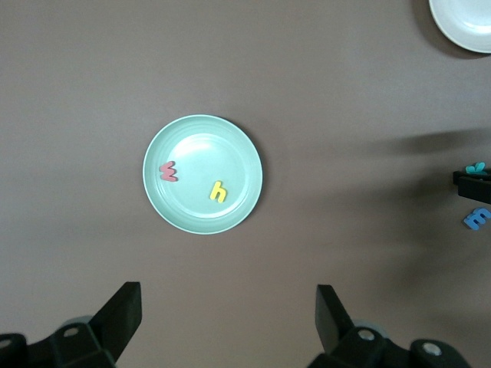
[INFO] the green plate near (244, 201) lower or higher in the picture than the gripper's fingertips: higher
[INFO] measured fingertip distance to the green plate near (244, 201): 34.2 cm
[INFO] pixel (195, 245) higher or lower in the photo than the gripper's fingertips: higher
